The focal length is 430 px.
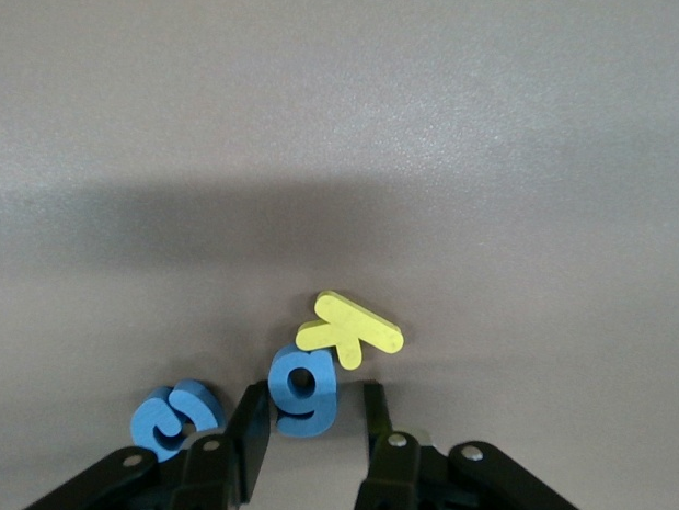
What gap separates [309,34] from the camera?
0.434 ft

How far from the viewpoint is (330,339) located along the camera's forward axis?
0.469 ft

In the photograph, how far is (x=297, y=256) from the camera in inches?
5.71

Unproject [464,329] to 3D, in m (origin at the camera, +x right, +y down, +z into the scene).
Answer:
(0.044, 0.026, 0.150)

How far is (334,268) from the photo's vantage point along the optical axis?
14.6 centimetres

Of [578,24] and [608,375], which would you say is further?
[608,375]

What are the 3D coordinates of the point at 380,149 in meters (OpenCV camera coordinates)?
(0.013, -0.034, 0.139)

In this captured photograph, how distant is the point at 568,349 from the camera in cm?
15.1

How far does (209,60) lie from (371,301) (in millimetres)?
95

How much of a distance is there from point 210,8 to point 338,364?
0.409 feet

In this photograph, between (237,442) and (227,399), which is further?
(227,399)

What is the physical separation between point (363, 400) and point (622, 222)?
11.0 centimetres

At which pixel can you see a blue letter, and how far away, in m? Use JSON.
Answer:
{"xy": [305, 389], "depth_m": 0.153}

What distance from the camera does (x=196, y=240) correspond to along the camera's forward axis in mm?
144

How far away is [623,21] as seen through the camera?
0.13 meters

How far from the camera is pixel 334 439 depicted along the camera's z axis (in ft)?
0.52

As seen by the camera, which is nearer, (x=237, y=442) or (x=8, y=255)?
(x=237, y=442)

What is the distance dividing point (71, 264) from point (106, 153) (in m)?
0.04
